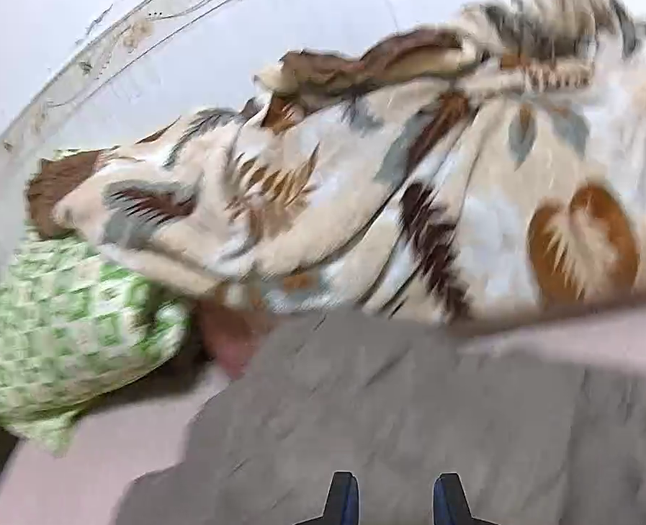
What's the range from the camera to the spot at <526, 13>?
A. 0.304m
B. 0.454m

B

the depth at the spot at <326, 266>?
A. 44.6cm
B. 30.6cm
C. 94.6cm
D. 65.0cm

A

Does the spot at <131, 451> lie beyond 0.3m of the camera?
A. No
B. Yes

B

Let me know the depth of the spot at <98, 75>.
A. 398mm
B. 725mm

B

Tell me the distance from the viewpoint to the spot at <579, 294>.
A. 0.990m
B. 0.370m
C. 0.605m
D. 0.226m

B

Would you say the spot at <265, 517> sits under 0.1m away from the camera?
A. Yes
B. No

B

